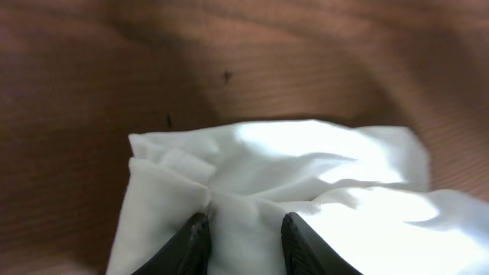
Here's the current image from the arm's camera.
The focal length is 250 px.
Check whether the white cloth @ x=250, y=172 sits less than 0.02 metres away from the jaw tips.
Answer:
Nope.
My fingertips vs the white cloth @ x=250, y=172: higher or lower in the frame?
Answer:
Lower.
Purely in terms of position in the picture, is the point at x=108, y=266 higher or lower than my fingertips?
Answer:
Lower.
